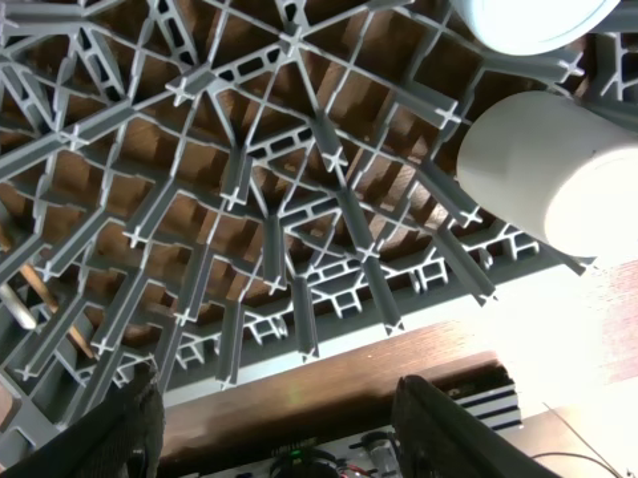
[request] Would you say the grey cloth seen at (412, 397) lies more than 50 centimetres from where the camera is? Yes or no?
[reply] not in the image
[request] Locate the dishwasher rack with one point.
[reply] (258, 199)
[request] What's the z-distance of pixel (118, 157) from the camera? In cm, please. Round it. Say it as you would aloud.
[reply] twenty-seven centimetres
